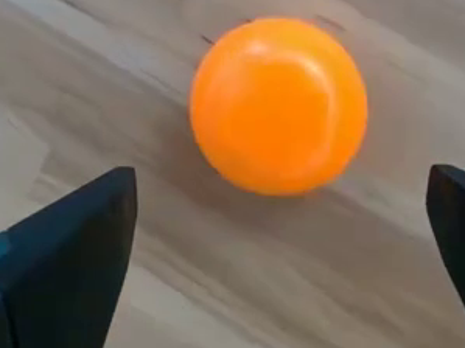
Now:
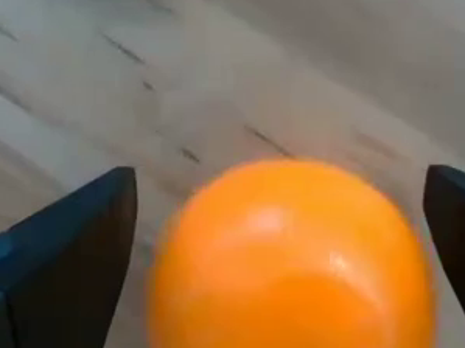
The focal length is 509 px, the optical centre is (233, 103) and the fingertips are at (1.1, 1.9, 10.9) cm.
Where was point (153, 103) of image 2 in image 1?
[180, 6]
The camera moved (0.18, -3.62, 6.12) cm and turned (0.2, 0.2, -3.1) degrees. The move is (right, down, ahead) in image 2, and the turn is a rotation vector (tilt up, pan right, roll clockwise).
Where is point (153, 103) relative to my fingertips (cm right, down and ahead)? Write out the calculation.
Same point in image 1: (180, 6)
Lens distortion: small
Corrected for the turn = (180, 6) rotated by (-0.2, -0.2, 3.1) degrees = (184, 5)
Disparity in y = 5 - 103 = -98 px
Pixels from centre = 5 - 103 = -98 px
Depth = (focal length × move down - pixels from centre × move ahead) / disparity = (509 × (-3.62) - (-98) × 6.12) / (-98) = (-1842.58 - (-599.76)) / (-98) = -1242.82 / (-98) = 12.7 cm
Right of the camera = (x - centre x) × depth / focal length = (153 - 233) × 12.7 / 509 = -2.0 cm
Down from the camera = (y - centre y) × depth / focal length = (103 - 103) × 12.7 / 509 = 0.0 cm
From the fingertips = (right, down, depth) - fingertips = (-2.0, 0.0, 12.7) - (1.1, 1.9, 10.9) = (-3.1, -1.9, 1.8) cm
Would the fingertips close on that exact spot? no
